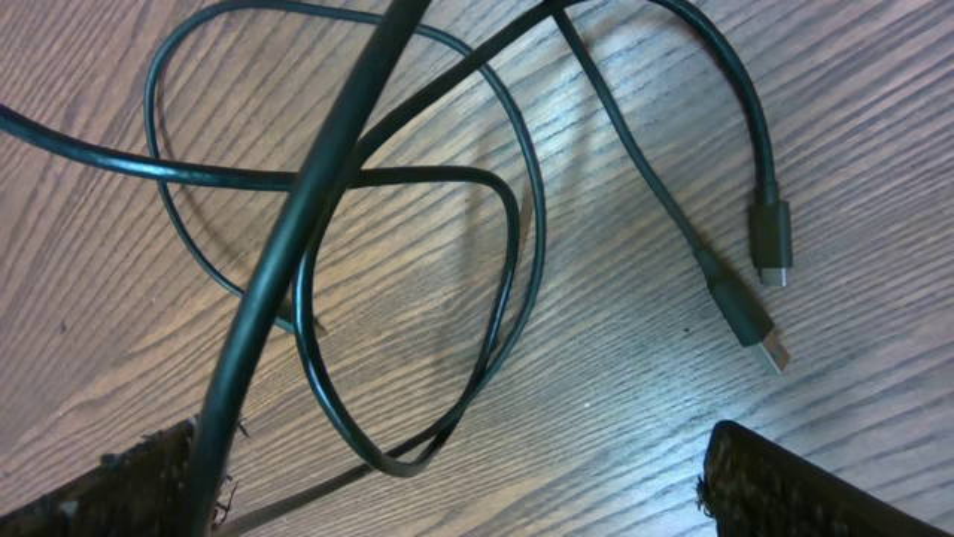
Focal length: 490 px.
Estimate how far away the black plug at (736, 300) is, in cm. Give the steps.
True size ≈ 5.5 cm
Edge pixels: (705, 249), (780, 371)
Size in the image = √((780 − 705)² + (371 − 249)²) = 143 px
Depth = focal length × true size / size in the image = 490 × 5.5 / 143 = 18.8 cm
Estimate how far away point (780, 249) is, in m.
0.165
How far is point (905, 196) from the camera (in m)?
0.156
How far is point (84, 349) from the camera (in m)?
0.297
